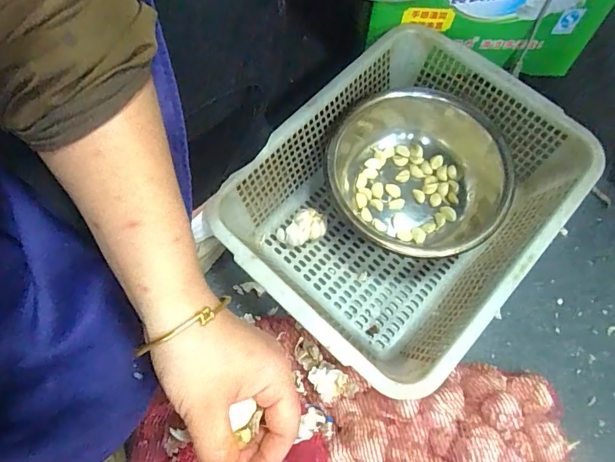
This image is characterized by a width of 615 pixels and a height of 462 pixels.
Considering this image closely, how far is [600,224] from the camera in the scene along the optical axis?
717 mm

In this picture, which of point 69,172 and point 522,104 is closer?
point 69,172

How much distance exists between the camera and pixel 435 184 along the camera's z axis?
2.397ft

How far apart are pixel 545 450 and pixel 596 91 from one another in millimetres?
766

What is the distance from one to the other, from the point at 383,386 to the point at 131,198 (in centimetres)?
37.1

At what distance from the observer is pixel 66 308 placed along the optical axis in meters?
0.393

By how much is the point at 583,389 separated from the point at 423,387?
296 mm

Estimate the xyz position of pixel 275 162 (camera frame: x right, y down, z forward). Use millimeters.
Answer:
(-48, -102, 643)

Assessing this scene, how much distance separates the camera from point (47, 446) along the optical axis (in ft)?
1.031

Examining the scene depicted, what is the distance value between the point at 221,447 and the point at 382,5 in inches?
26.20

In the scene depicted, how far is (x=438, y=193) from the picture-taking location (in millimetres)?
727

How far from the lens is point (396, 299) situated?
67.6 cm

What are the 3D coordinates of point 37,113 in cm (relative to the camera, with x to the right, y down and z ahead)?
(-15.4, -6.7, 24.4)

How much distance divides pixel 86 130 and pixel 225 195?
347mm

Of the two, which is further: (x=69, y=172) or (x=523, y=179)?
(x=523, y=179)

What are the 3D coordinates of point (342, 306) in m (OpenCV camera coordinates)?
(0.054, 0.116, 0.666)

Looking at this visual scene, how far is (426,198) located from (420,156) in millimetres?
75

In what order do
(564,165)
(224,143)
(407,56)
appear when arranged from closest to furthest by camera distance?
(224,143) < (564,165) < (407,56)

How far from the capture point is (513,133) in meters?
0.686

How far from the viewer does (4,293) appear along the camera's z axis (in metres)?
0.335

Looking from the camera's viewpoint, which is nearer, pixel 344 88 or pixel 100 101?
pixel 100 101

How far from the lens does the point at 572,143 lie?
0.636 m

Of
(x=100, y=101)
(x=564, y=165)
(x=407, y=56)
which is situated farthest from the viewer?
(x=407, y=56)
